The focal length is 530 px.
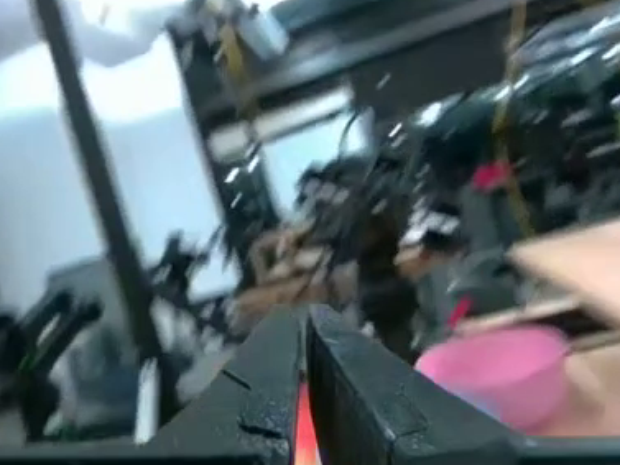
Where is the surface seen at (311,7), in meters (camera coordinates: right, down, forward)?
(0.002, -1.578, 3.797)

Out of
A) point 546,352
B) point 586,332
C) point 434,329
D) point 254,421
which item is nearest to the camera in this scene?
point 254,421

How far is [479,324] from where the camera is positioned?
2.845 feet

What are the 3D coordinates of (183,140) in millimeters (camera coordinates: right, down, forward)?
(-816, -588, 3382)

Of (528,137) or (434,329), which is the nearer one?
(434,329)

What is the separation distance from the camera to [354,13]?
3834 mm

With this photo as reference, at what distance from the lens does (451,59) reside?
3895 mm

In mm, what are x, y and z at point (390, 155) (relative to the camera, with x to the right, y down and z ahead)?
(95, -93, 661)

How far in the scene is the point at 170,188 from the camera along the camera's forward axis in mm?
3354

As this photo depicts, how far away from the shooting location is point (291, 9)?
12.367 feet

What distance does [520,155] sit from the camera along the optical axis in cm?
392.8

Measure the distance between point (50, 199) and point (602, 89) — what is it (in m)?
3.85

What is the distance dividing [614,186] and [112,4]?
3.52 m

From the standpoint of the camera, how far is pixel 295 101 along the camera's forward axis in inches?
150.14

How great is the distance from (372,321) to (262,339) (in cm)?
69.3

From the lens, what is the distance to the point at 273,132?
3.79 meters

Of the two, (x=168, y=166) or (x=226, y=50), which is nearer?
(x=168, y=166)

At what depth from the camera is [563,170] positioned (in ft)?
12.95

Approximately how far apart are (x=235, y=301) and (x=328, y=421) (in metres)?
1.76

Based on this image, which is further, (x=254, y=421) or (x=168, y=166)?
(x=168, y=166)

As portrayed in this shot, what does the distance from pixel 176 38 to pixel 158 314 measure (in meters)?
3.13

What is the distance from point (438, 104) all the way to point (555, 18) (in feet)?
3.21

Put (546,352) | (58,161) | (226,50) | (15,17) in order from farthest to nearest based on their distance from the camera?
(226,50) → (58,161) → (15,17) → (546,352)
